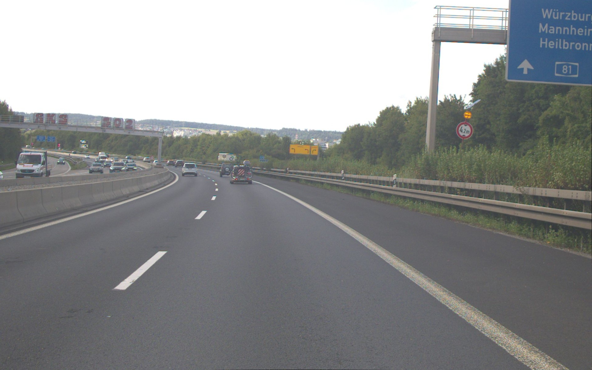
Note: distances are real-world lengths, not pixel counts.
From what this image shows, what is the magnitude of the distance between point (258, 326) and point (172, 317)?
3.52ft

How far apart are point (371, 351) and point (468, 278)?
6182 millimetres

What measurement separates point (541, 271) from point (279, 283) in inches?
170

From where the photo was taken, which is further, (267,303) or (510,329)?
(267,303)

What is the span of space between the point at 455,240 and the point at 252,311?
1153cm

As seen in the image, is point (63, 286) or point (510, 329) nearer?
point (510, 329)

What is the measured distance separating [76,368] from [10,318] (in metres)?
2.82

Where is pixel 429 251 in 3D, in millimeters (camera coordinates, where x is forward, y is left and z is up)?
(19385, -2486, -1275)

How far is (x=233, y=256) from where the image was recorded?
18.2 metres

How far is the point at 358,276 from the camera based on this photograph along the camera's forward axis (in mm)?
14926

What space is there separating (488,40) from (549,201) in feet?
76.3

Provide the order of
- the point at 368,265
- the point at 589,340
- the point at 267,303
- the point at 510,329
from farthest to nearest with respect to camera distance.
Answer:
the point at 368,265
the point at 267,303
the point at 510,329
the point at 589,340

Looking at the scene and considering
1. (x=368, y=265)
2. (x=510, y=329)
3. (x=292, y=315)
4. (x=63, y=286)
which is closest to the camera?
(x=510, y=329)

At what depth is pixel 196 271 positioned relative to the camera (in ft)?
50.6

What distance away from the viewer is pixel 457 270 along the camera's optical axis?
627 inches

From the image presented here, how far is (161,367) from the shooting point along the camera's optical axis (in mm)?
8108

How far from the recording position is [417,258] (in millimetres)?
17783

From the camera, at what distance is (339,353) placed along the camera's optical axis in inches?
344

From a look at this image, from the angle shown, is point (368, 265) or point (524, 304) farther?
point (368, 265)

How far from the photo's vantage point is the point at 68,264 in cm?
1644

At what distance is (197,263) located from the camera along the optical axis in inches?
646

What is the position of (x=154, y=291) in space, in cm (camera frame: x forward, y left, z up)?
(1298, 172, -135)

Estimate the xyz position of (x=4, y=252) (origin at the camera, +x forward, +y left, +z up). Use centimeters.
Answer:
(1815, 497, -122)
